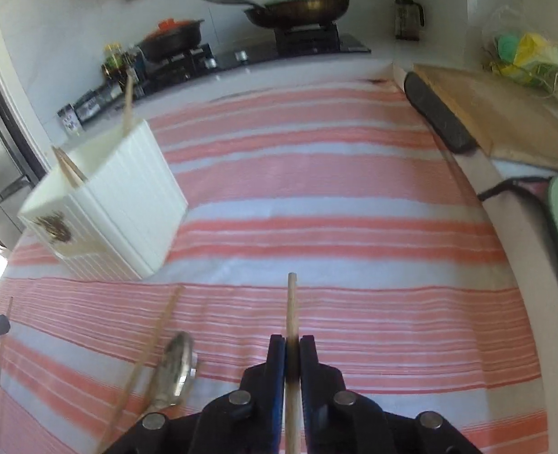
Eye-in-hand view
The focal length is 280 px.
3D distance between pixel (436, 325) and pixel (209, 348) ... 17.3 centimetres
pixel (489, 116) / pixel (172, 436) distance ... 37.4 centimetres
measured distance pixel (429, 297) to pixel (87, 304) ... 34.4 centimetres
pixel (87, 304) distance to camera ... 25.4 centimetres
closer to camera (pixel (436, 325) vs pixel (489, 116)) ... pixel (436, 325)
